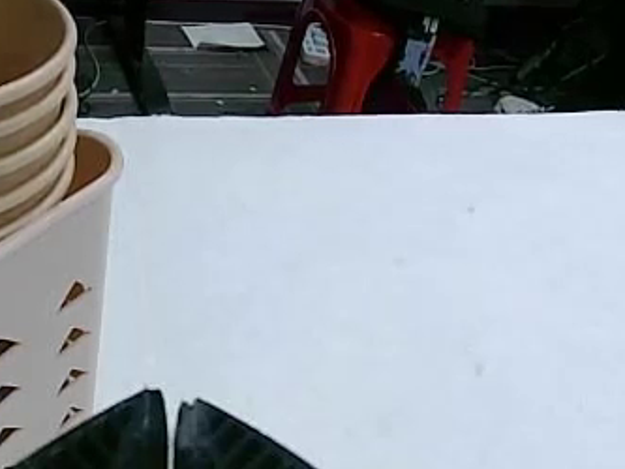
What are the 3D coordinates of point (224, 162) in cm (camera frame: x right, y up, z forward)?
(-4.8, 4.0, 46.5)

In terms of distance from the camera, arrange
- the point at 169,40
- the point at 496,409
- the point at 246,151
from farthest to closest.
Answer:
the point at 169,40 > the point at 246,151 > the point at 496,409

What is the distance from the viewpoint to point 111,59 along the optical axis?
1.558 m

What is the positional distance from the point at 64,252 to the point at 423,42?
968 mm

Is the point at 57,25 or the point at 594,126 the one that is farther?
the point at 594,126

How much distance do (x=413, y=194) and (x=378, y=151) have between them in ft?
0.133

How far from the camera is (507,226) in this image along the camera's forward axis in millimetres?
455

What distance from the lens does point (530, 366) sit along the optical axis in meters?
0.382

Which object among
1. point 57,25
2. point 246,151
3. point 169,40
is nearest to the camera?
point 57,25

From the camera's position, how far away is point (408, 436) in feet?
1.124

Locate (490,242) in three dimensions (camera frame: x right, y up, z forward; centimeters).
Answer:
(8.8, -0.5, 44.3)

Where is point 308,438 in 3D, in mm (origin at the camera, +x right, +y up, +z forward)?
(-1, -80, 334)

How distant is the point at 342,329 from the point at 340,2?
78.8cm

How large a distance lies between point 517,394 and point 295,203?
0.147 m

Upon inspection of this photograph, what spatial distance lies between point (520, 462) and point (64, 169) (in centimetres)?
23.6

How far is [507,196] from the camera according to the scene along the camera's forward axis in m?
0.475

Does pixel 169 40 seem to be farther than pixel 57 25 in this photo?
Yes

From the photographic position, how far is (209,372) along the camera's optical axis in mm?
350

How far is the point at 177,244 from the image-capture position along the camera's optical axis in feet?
1.340

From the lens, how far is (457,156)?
49.7 cm

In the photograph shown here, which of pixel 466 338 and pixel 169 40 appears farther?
pixel 169 40

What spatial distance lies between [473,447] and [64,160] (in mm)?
228

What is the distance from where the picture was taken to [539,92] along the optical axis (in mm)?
1506
